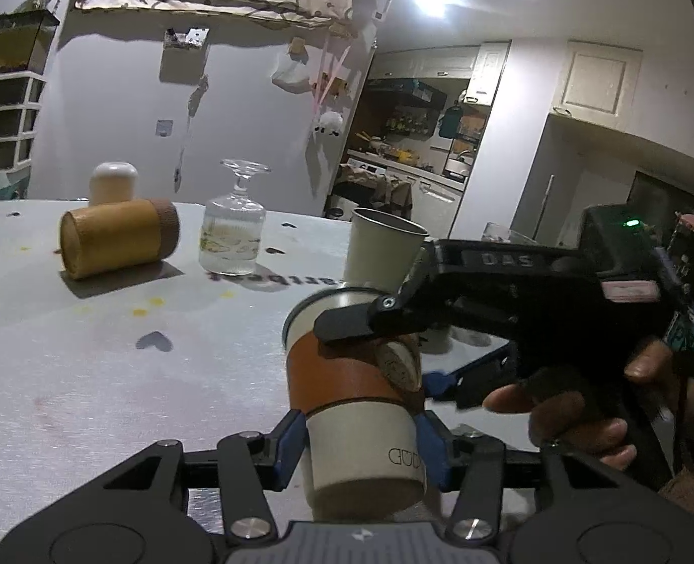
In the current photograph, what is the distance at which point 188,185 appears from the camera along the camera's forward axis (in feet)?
3.843

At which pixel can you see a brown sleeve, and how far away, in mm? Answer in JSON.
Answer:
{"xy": [334, 374], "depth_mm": 151}

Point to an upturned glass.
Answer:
(234,234)

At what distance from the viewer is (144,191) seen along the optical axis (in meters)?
1.104

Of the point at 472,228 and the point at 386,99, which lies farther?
the point at 386,99

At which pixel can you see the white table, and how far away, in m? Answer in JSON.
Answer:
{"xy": [85, 367], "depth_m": 0.202}

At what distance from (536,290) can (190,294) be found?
0.301 m

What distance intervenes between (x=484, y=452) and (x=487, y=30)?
8.335 ft

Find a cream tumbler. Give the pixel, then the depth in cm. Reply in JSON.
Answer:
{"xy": [380, 253], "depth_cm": 35.6}

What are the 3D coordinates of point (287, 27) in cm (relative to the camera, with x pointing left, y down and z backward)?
(20.8, -88.0, -105.9)

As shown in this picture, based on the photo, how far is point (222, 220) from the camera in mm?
385

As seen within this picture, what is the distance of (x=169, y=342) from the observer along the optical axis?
25.7cm

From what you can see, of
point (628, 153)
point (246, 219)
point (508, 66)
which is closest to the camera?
point (246, 219)

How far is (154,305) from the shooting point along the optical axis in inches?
11.81

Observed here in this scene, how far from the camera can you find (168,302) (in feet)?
1.025

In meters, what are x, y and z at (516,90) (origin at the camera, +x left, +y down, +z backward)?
(-0.956, -1.148, -1.825)

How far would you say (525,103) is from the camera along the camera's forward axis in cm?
177.3

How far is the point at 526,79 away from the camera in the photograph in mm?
1755

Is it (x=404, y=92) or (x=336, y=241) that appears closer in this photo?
(x=336, y=241)

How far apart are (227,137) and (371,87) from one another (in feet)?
8.425

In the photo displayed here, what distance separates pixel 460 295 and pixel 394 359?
38 millimetres
